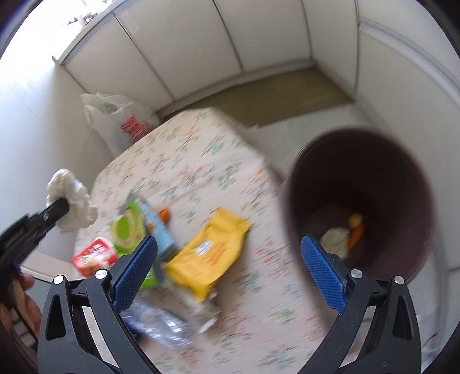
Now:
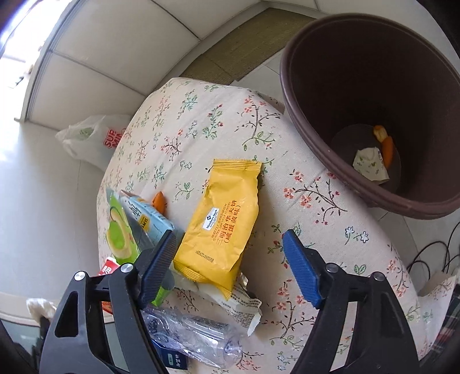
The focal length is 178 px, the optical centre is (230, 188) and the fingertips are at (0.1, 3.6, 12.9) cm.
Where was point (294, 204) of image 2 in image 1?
[260, 259]
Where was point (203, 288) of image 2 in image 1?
[180, 290]
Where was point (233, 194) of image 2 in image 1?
[224, 238]
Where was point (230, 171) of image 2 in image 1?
[227, 220]
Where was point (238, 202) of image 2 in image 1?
[226, 245]
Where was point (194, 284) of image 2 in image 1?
[175, 285]
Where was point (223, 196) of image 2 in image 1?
[217, 236]
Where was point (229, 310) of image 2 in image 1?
[192, 311]
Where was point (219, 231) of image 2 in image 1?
[207, 258]
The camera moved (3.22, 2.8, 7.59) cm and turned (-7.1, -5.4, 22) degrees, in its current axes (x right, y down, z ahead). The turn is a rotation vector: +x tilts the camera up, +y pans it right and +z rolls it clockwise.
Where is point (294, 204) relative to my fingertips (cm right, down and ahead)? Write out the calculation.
Match in image 1: (260, 259)
Lens distortion: too large to triangulate
Estimated depth ≈ 15.1 cm
Right of the camera ≈ 5.7 cm
Down from the camera ≈ 1.5 cm
From the fingertips = (right, down, depth) − fingertips = (5.7, 1.5, 15.1) − (0.1, 3.6, 12.9) = (5.6, -2.1, 2.2) cm
Is that point where the fingertips would close? no
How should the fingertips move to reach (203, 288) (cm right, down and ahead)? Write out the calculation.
Match in image 1: (180, 290)
Lens distortion: too large to triangulate
Estimated depth ≈ 15.8 cm
Right of the camera ≈ -2.7 cm
Down from the camera ≈ 10.2 cm
From the fingertips = (right, down, depth) − fingertips = (-2.7, 10.2, 15.8) − (0.1, 3.6, 12.9) = (-2.8, 6.6, 2.9) cm
Is that point where the fingertips would close? no
